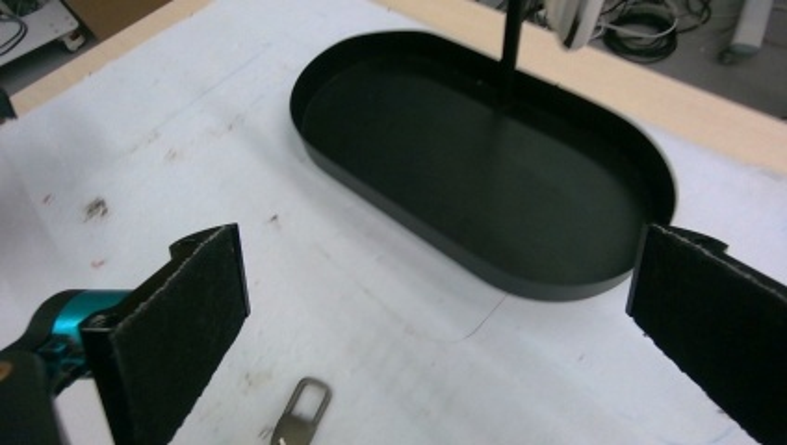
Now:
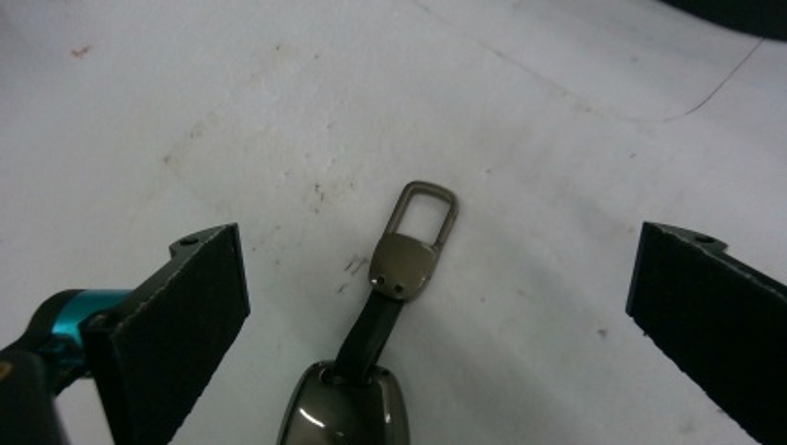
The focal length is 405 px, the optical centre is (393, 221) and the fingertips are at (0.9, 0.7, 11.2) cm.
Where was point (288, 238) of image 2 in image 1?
[225, 412]
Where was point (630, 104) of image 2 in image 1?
[435, 330]
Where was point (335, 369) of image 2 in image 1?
out of view
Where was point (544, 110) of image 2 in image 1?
[388, 331]
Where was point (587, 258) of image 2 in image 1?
[402, 431]
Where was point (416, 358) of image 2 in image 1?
out of view
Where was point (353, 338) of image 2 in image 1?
out of view
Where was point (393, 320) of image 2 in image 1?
out of view
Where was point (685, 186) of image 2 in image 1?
[460, 386]
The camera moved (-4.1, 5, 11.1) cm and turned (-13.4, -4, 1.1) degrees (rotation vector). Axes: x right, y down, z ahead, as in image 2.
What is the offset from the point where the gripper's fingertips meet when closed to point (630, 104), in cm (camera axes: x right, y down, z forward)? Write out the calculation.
In image 1: (435, 330)
Lens distortion: small
Without the rotation = (435, 330) rotated by (13.4, 4, -1.1) degrees = (463, 232)
Shift in x = 463 - 630 = -167 px
Pixels from centre = 463 - 393 = 70 px
Depth = (focal length · move right - pixels from centre · move ahead) / shift = (405 · (-4.1) - 70 · 11.1) / (-167) = (-1660.5 - 777) / (-167) = -2437.5 / (-167) = 14.6 cm
Right of the camera = (x - centre x) · depth / focal length = (630 - 393) · 14.6 / 405 = 8.5 cm
Down from the camera = (y - centre y) · depth / focal length = (104 - 221) · 14.6 / 405 = -4.2 cm
Offset = (right, down, depth) - fingertips = (8.5, -4.2, 14.6) - (0.9, 0.7, 11.2) = (7.6, -4.9, 3.4) cm
Between the fingers? no
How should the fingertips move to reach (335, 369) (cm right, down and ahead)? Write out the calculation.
In image 1: out of view, so can't triangulate
Estimated depth ≈ 12.1 cm
Right of the camera = (x - centre x) · depth / focal length = (335 - 393) · 12.1 / 405 = -1.7 cm
Down from the camera = (y - centre y) · depth / focal length = (369 - 221) · 12.1 / 405 = 4.4 cm
Offset = (right, down, depth) - fingertips = (-1.7, 4.4, 12.1) - (0.9, 0.7, 11.2) = (-2.6, 3.7, 0.9) cm
Between the fingers? no
